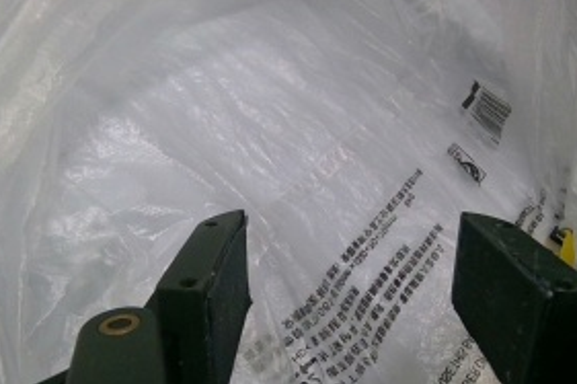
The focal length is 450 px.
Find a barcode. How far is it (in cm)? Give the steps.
Location: (487, 109)
Endpoints: (468, 97), (502, 124)
Size in the image = √((502 − 468)² + (124 − 97)²) = 43 px
Actual size ≈ 2.2 cm
Depth = focal length × actual size / size in the image = 450 × 2.2 / 43 = 23.0 cm
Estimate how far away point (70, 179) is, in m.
0.125
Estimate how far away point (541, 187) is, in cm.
21.7
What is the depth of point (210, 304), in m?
0.070
